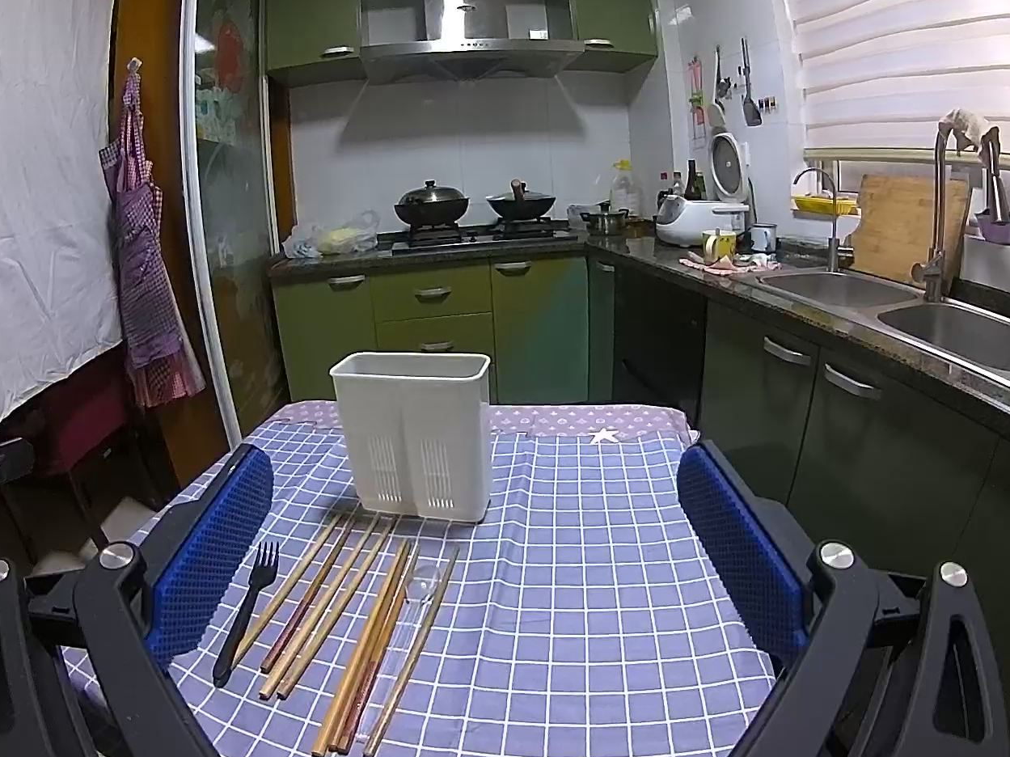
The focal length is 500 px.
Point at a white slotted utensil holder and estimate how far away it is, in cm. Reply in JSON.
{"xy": [413, 433], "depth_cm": 44.4}
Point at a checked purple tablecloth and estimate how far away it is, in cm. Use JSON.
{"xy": [595, 589], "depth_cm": 35.8}
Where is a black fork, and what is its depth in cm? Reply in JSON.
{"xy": [245, 609], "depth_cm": 33.9}
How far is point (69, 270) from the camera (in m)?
1.01
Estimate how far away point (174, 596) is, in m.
0.07
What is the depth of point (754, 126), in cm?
153.5
